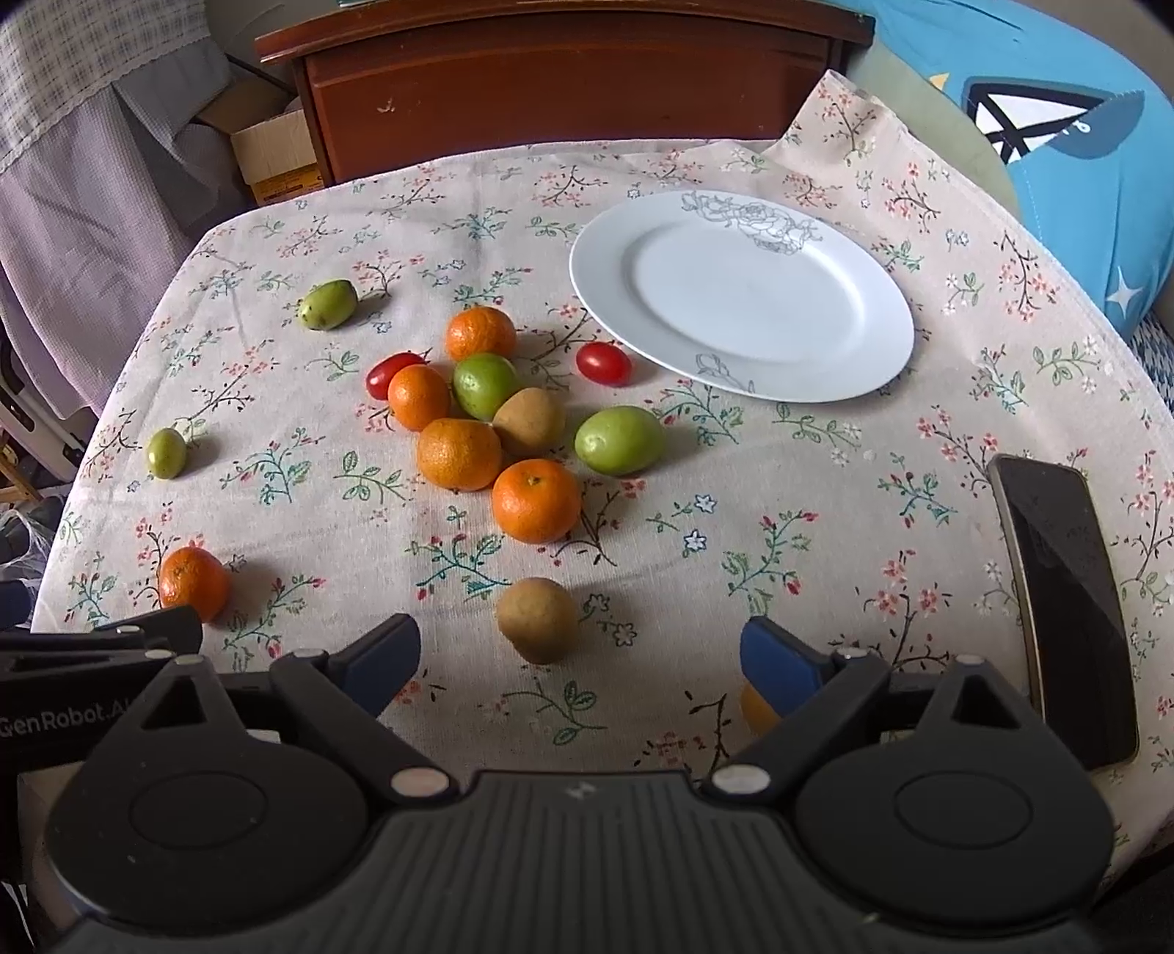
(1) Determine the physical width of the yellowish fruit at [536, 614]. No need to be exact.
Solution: It's about 1 inch across.
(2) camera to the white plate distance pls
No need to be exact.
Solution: Looks like 11 inches.
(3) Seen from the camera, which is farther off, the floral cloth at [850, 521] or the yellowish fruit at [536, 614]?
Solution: The floral cloth is further.
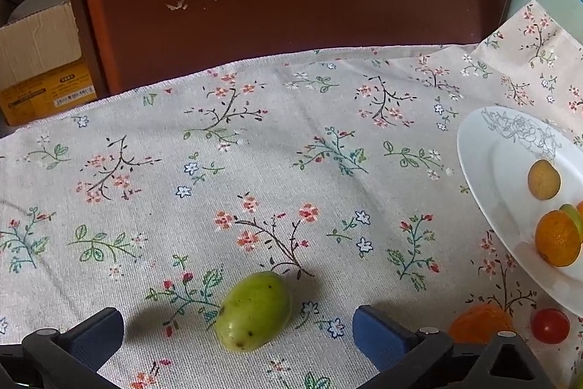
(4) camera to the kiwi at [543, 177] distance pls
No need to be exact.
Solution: Looks like 7 inches.
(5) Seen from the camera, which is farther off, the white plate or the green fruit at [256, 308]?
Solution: The white plate is further.
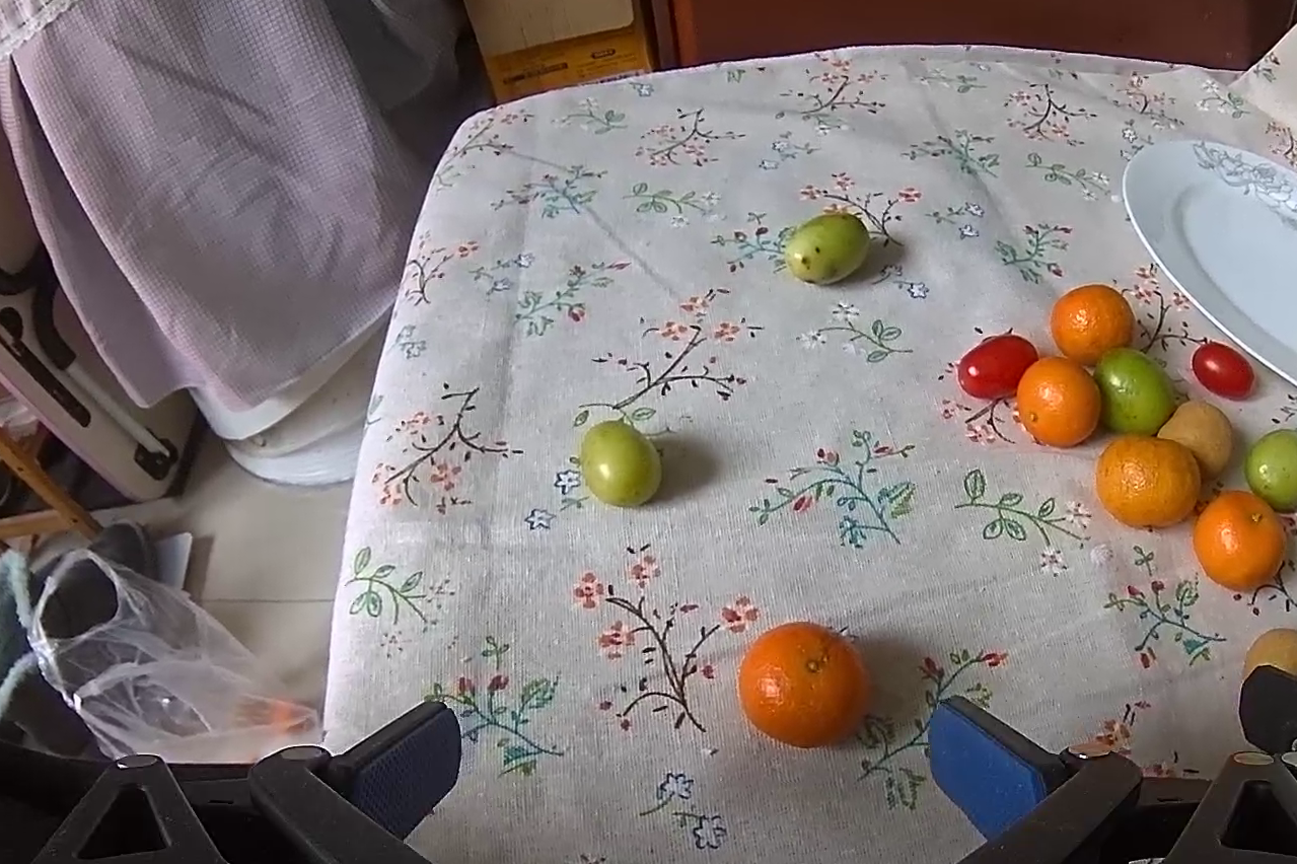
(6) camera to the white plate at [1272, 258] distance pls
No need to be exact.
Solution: Looks like 11 inches.
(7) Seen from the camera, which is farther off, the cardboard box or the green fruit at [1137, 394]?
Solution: The cardboard box is further.
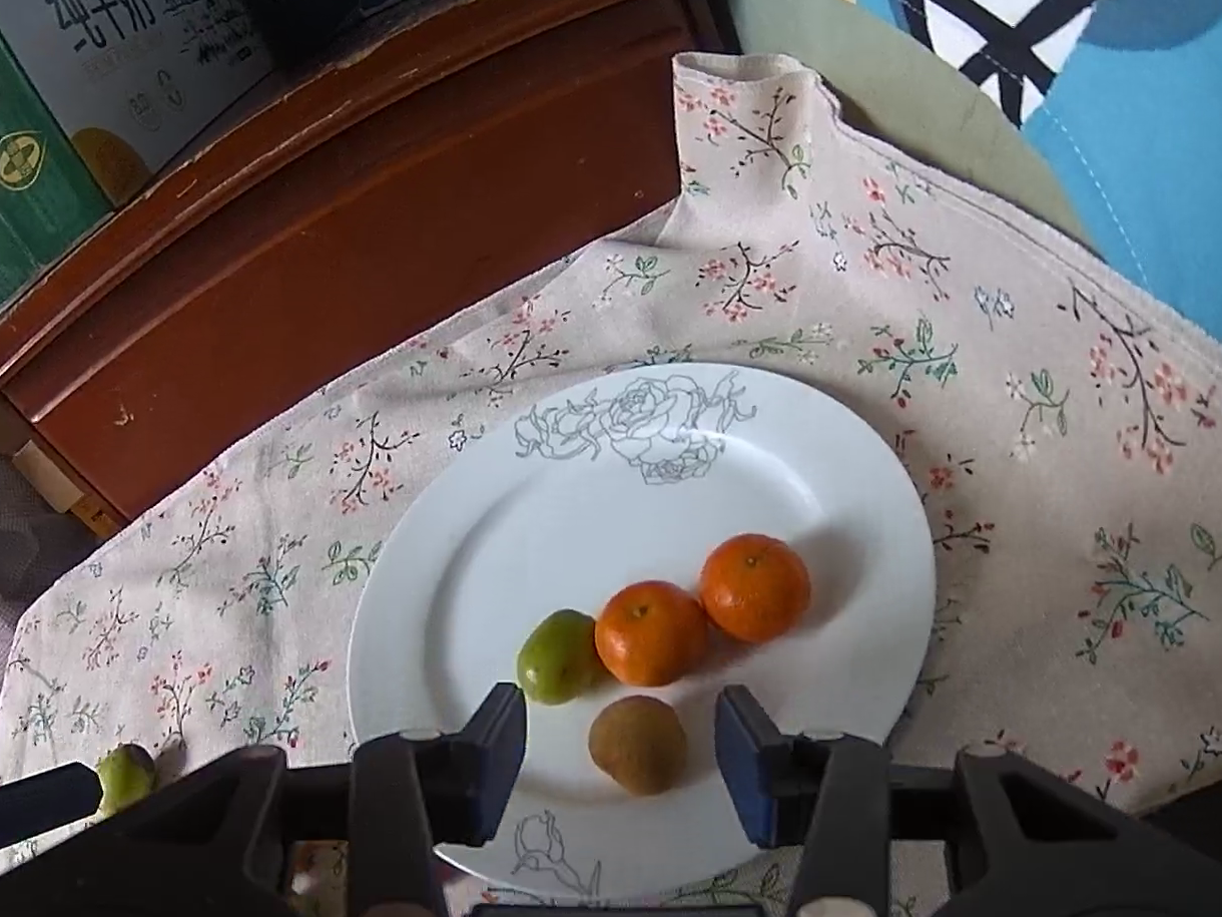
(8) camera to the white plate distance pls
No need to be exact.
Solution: Looks like 11 inches.
